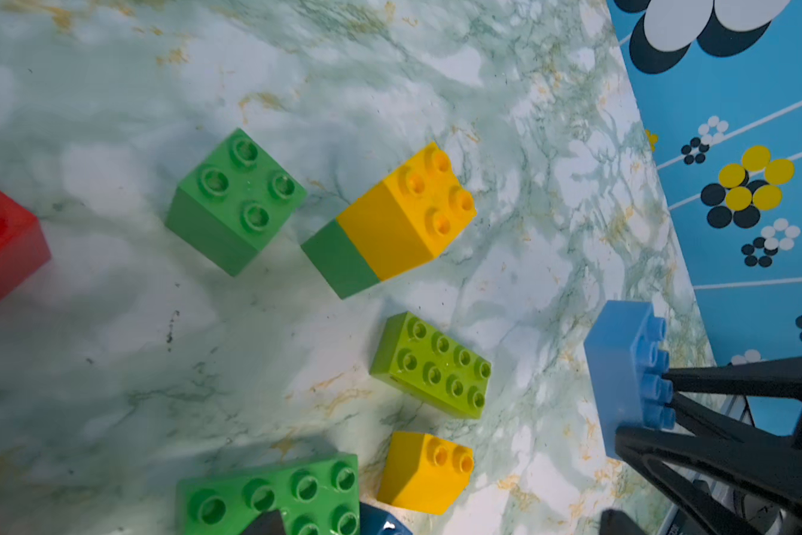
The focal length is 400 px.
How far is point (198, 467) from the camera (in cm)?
15.2
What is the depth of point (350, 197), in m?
0.21
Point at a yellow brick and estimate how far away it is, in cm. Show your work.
Pixel: (429, 468)
Edges: (385, 464), (467, 484)
Size in the image = sqrt((467 - 385)**2 + (484 - 464)**2) = 84 px
Physical size ~ 4.1 cm
Depth = focal length * physical size / size in the image = 400 * 4.1 / 84 = 19.5 cm
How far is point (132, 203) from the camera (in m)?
0.15
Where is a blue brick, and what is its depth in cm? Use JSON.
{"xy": [628, 363], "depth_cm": 15.5}
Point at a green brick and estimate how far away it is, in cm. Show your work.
Pixel: (424, 363)
Edges: (418, 398), (450, 338)
Size in the image = sqrt((450 - 418)**2 + (398 - 338)**2) = 68 px
Physical size ~ 3.4 cm
Depth = focal length * physical size / size in the image = 400 * 3.4 / 68 = 20.0 cm
